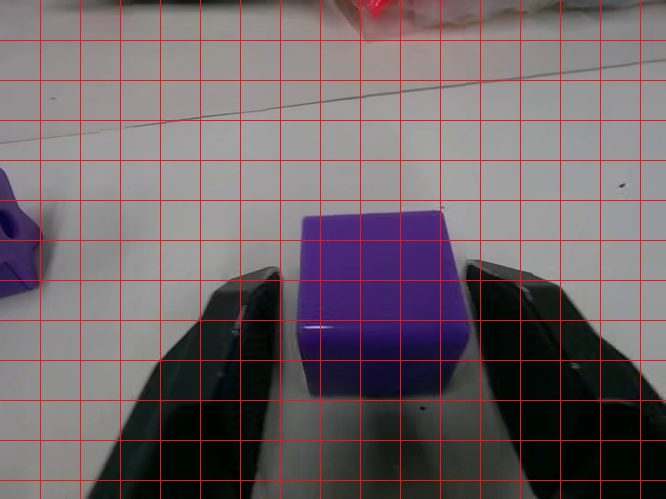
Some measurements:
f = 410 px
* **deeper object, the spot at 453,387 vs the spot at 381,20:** spot at 381,20
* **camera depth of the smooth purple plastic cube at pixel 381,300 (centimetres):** 7.7
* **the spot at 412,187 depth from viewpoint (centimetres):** 14.0
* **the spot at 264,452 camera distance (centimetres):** 8.6
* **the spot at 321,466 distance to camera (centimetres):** 8.4
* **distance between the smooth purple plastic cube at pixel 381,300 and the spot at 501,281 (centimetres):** 3.0
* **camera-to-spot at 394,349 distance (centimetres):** 7.6
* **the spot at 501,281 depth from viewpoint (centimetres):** 8.9
